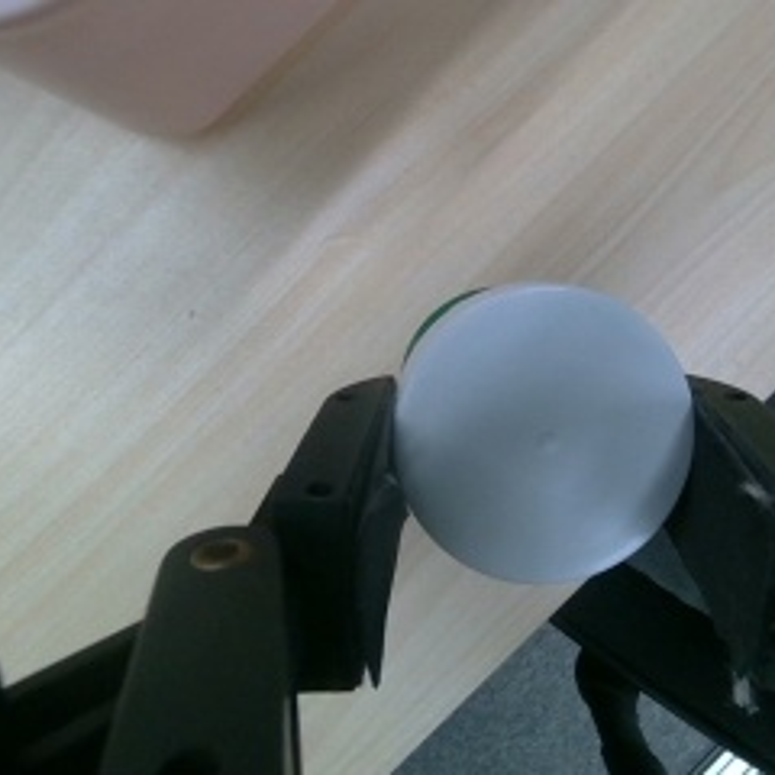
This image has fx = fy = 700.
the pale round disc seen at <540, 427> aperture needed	0.039 m.
